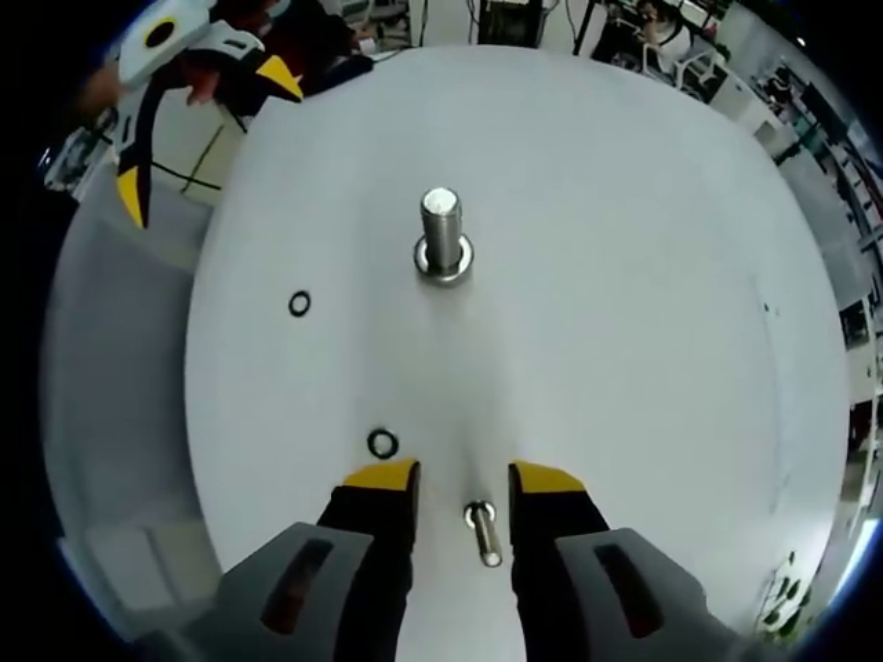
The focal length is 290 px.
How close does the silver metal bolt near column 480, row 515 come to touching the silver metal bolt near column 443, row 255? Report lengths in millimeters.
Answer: Roughly 127 millimetres.
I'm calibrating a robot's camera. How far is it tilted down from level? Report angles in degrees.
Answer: Roughly 75 deg.
